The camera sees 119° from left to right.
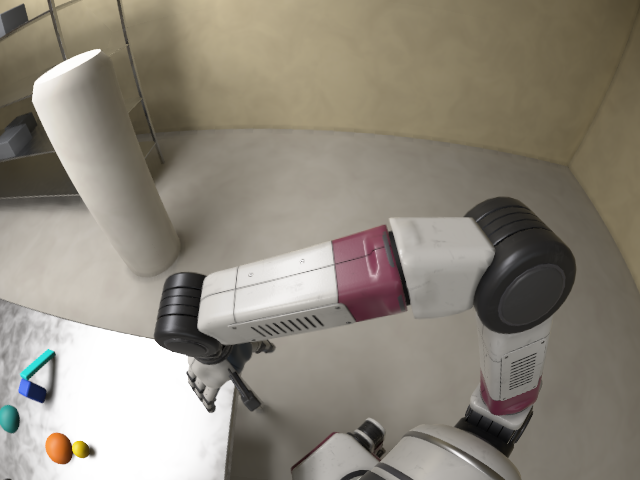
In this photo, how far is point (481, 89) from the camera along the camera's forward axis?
8.270 ft

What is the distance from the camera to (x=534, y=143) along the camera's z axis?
2910mm

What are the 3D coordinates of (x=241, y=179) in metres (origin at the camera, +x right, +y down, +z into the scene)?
(-0.667, -0.514, 2.522)

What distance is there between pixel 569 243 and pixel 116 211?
353.6 cm

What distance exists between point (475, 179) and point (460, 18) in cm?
153.6

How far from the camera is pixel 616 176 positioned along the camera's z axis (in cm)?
222.0

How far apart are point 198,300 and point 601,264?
3354 millimetres

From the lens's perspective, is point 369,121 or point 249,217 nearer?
point 249,217

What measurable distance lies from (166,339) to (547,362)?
2232 millimetres

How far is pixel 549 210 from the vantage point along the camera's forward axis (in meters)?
2.485

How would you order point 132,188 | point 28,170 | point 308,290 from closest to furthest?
point 308,290, point 132,188, point 28,170

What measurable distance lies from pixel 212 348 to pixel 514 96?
3474 millimetres

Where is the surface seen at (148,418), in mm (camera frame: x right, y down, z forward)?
(-461, 480, 640)

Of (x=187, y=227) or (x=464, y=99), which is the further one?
(x=464, y=99)

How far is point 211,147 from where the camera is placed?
2827 mm

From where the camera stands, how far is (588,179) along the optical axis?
2.694 metres

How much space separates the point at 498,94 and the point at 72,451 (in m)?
3.847

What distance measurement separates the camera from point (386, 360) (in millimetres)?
1611

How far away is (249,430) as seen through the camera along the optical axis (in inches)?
52.67

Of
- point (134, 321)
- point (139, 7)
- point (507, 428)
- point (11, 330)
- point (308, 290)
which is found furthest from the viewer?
point (139, 7)

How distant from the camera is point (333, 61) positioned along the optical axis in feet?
8.071

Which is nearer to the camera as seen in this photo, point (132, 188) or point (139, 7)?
point (132, 188)

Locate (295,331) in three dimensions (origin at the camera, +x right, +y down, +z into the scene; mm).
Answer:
(-22, 80, 262)
